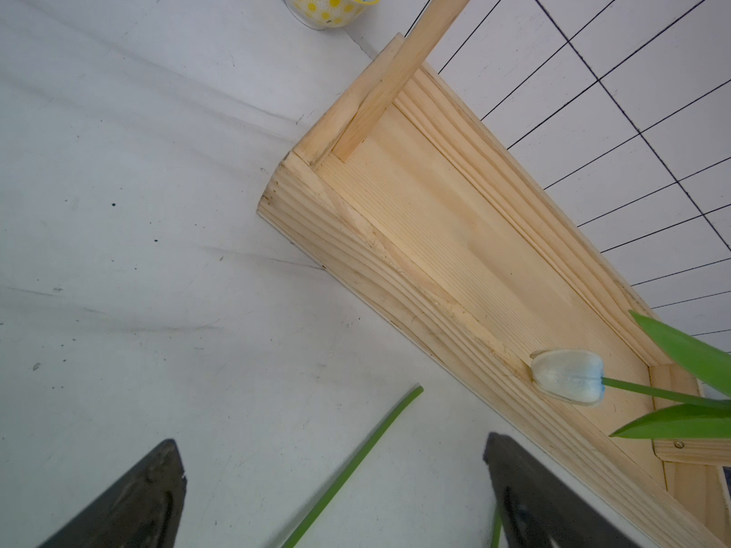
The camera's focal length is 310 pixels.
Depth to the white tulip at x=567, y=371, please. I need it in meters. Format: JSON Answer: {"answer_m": 0.199}
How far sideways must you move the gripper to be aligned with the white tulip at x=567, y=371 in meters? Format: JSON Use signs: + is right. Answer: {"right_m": 0.155}
